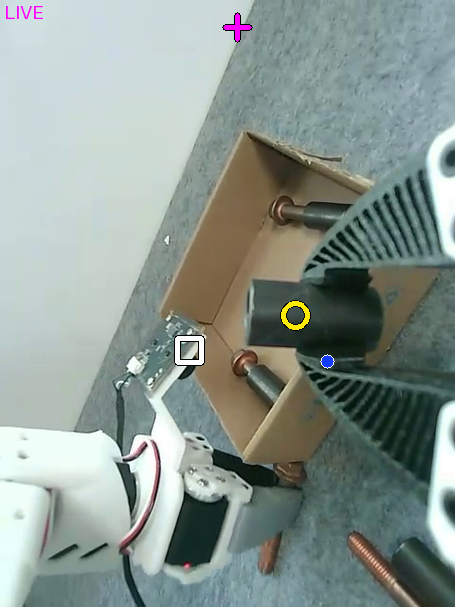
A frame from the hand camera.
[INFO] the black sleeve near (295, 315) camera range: 11.9 centimeters
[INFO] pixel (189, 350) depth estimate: 19.2 centimeters
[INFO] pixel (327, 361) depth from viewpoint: 11.4 centimeters
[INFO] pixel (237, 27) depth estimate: 42.9 centimeters
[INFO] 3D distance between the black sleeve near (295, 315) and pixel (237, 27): 41.1 centimeters
